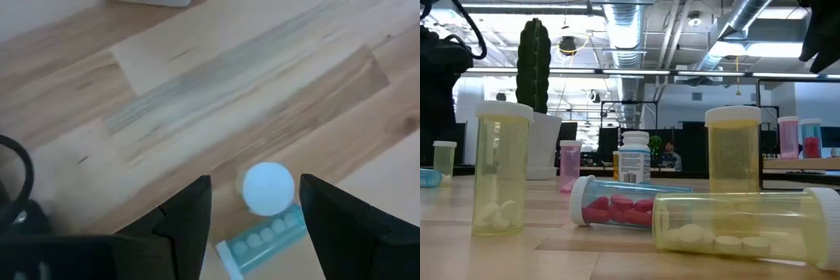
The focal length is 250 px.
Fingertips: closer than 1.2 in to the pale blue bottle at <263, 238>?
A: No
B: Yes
A: No
